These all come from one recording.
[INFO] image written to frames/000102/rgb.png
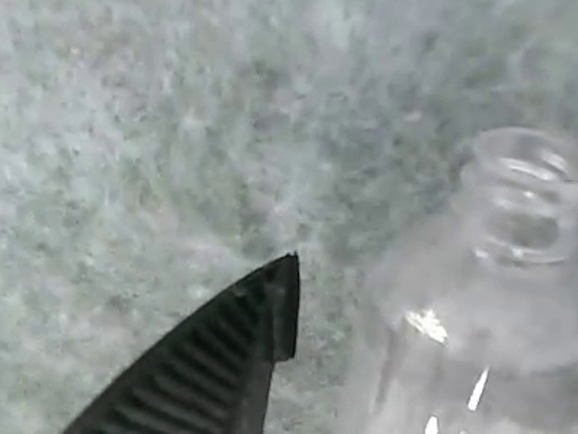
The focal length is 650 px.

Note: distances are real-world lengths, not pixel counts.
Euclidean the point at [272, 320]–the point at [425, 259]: 1.2 inches
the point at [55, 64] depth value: 4.9 inches
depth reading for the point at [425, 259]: 4.8 inches
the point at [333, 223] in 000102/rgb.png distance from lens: 5.1 inches
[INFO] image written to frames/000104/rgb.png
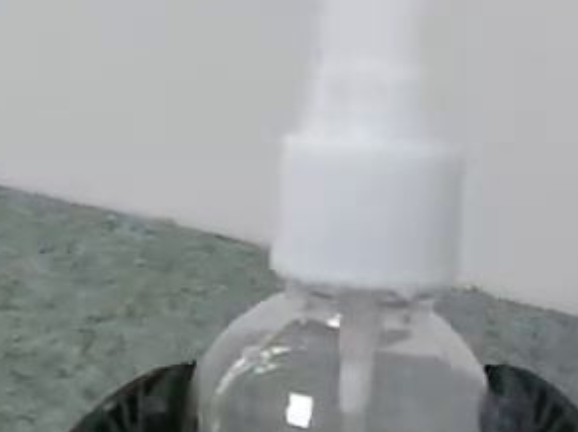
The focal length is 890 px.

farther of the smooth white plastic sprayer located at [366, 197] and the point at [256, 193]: The point at [256, 193]
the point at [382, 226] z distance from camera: 4.3 inches
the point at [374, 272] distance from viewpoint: 4.3 inches
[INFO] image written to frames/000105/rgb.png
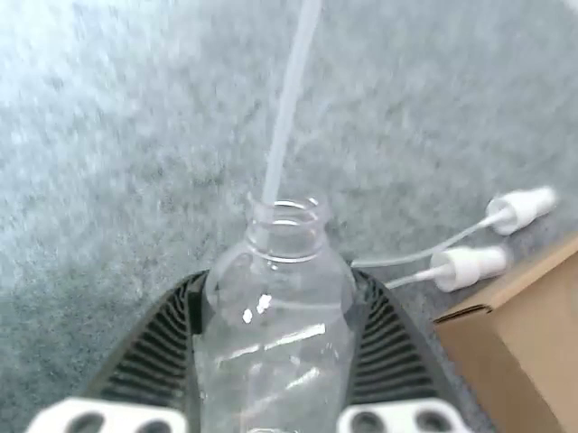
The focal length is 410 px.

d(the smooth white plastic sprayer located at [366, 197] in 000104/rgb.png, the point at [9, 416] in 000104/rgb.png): 7.7 inches
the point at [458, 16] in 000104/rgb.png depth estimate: 11.7 inches
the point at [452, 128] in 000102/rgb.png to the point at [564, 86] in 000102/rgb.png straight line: 0.8 inches
